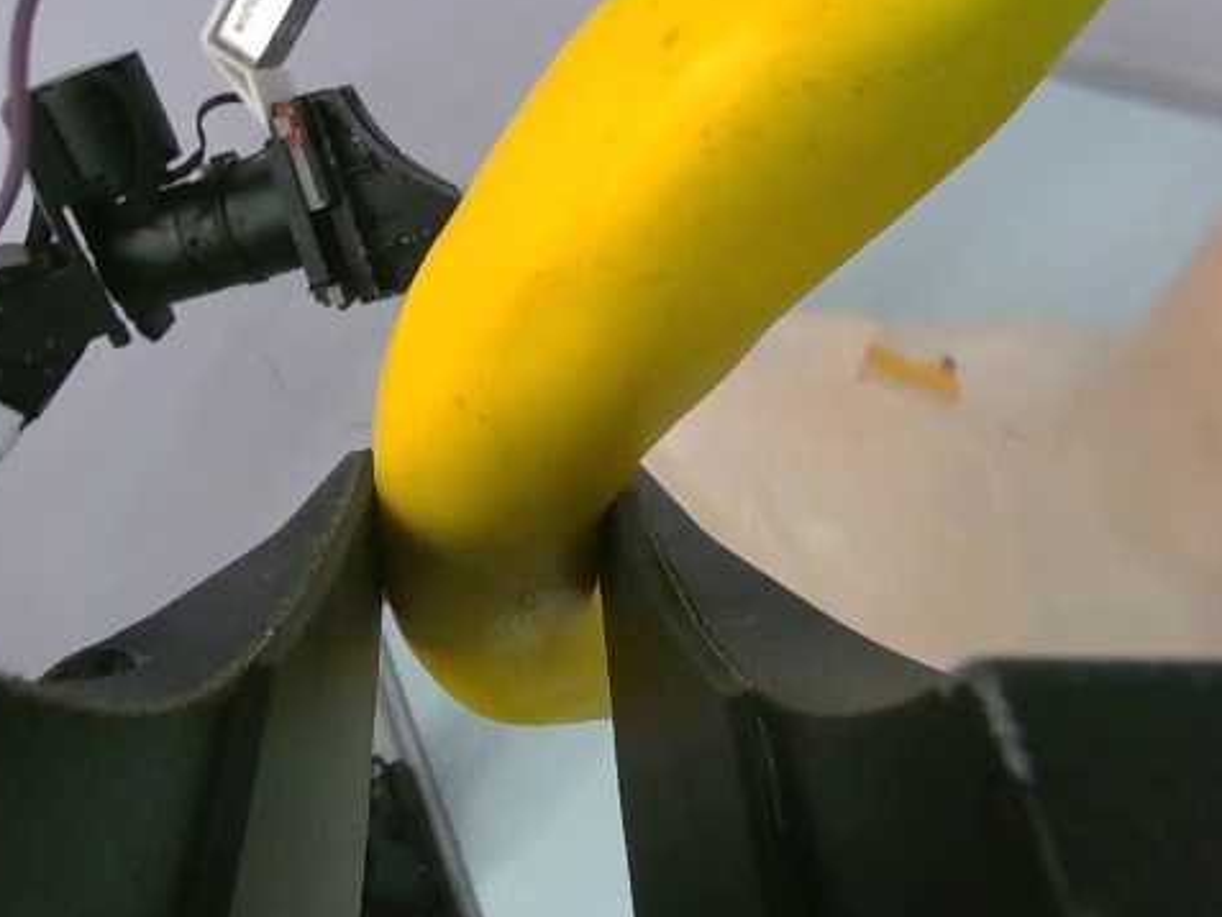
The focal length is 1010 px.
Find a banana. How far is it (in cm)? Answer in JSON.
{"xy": [751, 170], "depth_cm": 9.0}
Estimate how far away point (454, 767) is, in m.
0.74
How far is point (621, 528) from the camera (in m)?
0.12
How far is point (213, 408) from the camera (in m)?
0.82
